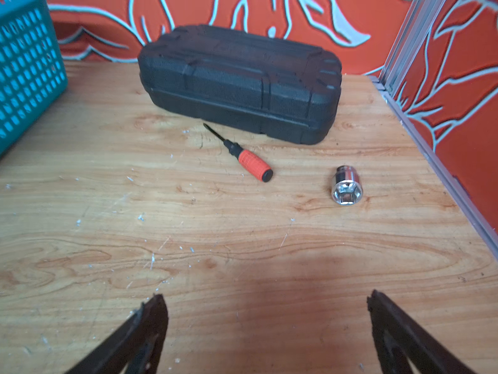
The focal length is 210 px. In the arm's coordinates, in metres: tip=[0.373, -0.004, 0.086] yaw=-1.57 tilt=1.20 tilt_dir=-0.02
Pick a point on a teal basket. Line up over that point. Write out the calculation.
Teal basket: at (20, 79)
Where the gripper would land: (261, 333)
Gap right in the picture ~ -0.269 m
Gap up in the picture ~ 0.211 m
Picture right, in the arm's axes = (cos(yaw), sin(yaw)) = (cos(-1.57), sin(-1.57)) = (0.001, -1.000)
Picture up, in the arm's axes = (-sin(yaw), cos(yaw)) = (1.000, 0.001)
Move = gap right * picture right + gap up * picture up = -0.269 * (0.001, -1.000) + 0.211 * (1.000, 0.001) = (0.211, 0.269) m
Target = tip + move = (0.373, -0.004) + (0.211, 0.269) = (0.584, 0.265) m
Distance to move = sqrt(0.211**2 + 0.269**2) = 0.342 m
Lined up to begin with (within 0.02 m)? 0.342 >= 0.02, so no
